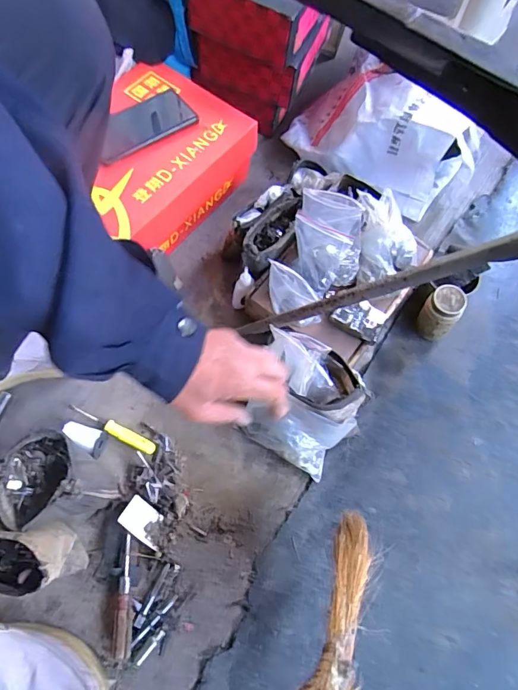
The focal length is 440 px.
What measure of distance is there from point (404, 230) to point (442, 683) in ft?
1.831

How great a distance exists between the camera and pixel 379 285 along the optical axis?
402mm

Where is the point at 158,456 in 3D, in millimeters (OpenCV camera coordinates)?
(-131, 147, 576)

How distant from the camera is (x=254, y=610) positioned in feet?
1.703

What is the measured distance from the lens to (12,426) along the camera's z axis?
0.569 m

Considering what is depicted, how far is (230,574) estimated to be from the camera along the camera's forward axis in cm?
53.5

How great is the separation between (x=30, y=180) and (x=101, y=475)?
373mm

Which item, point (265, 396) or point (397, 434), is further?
point (397, 434)

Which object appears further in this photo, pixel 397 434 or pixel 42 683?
pixel 397 434

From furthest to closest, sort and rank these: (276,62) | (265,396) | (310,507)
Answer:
(276,62) → (310,507) → (265,396)

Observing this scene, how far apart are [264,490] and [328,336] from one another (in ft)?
0.720

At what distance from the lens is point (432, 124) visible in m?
0.621

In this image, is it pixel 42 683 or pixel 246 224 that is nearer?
pixel 42 683

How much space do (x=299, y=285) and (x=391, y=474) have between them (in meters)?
0.280

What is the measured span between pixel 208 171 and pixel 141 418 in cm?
35.6

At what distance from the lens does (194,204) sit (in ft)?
2.117

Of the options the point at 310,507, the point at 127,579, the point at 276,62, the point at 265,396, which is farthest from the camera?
the point at 276,62

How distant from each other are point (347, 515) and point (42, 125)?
0.461 m

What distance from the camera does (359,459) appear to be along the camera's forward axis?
587 mm

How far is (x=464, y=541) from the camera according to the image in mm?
551

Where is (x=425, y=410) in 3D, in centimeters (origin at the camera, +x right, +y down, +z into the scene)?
(23.3, 9.2, 61.3)

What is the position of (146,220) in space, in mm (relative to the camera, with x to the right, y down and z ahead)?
(-149, -166, 582)

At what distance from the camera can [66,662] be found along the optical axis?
0.460 meters
